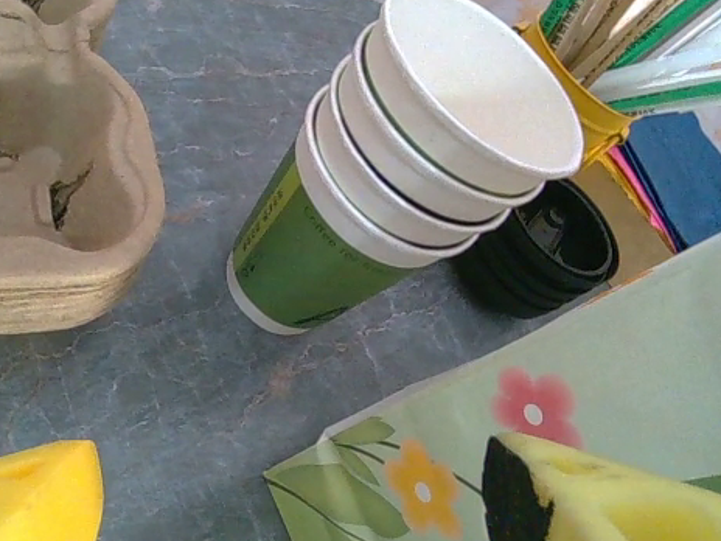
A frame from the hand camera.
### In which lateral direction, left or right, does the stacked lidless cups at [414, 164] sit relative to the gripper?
I'd say right.

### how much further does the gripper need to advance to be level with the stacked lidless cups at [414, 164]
Roughly 12.0 centimetres ahead of the tips.

